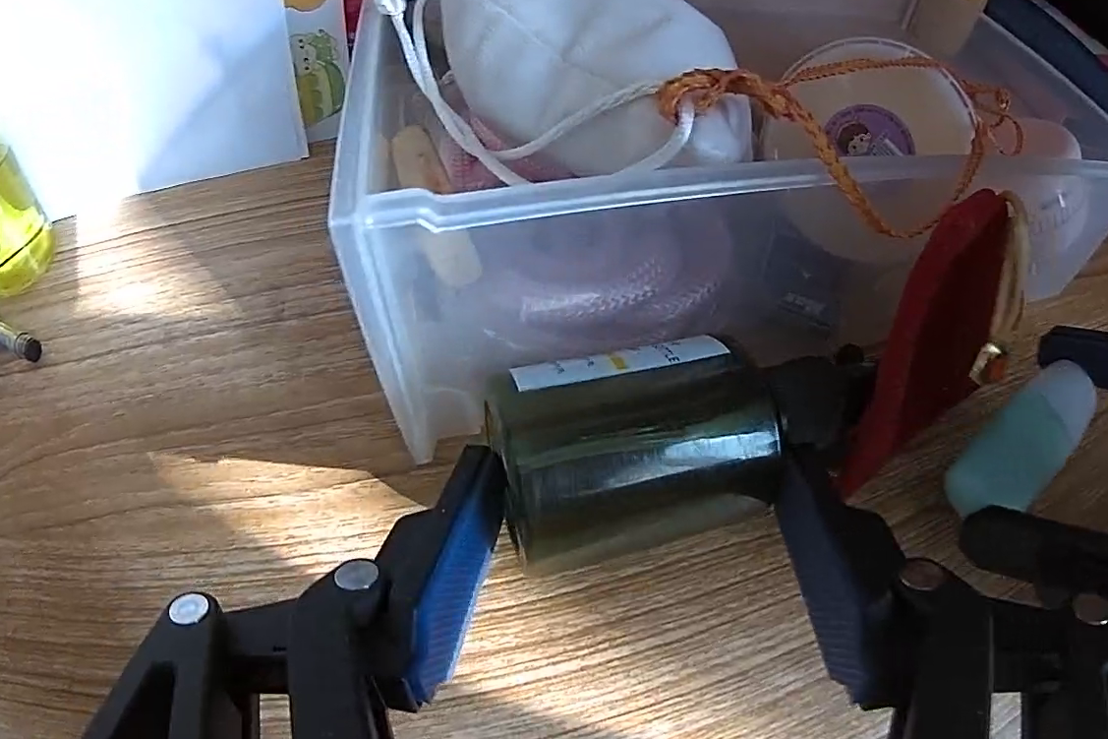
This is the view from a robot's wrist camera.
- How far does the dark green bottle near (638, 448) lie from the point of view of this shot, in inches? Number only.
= 4.1
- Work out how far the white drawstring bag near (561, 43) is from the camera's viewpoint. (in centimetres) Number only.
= 11.3
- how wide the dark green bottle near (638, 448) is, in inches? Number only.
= 1.5
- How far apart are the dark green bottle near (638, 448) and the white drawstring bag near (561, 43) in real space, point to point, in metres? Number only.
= 0.079
